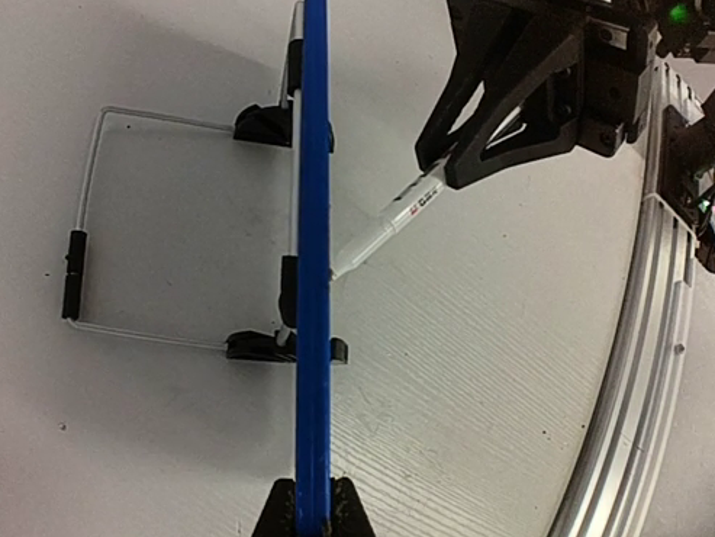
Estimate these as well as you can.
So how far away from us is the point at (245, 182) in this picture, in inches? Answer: Its depth is about 13.1in.
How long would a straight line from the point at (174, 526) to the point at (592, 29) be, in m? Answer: Looks like 0.331m.
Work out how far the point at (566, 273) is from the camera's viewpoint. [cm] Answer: The camera is 42.1cm from the point at (566, 273).
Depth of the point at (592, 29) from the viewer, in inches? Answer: About 7.1in.
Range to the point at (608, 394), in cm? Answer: Maybe 39.2cm.
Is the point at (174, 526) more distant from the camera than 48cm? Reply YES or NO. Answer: NO
